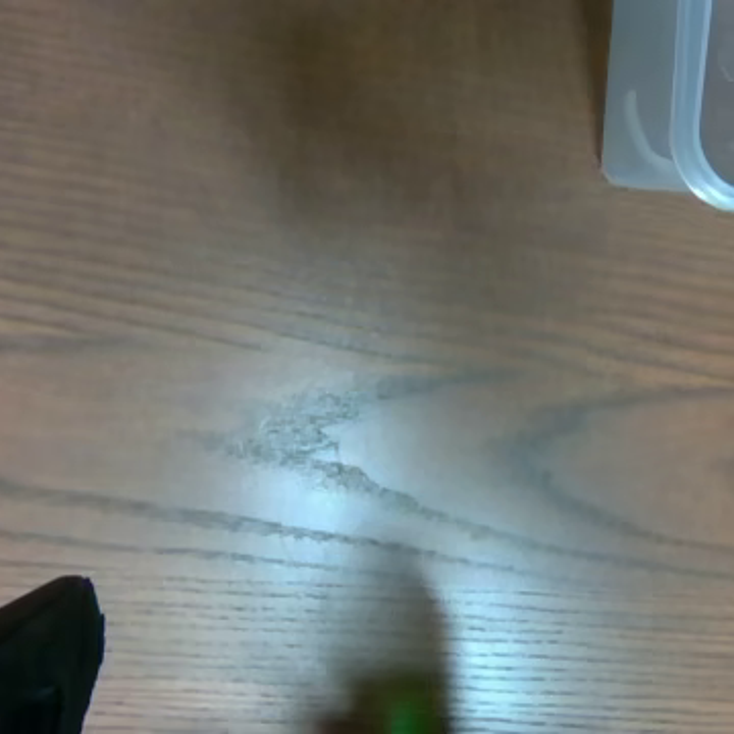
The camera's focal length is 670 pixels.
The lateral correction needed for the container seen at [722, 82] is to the right.
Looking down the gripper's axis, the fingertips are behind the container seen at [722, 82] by 0.209m.
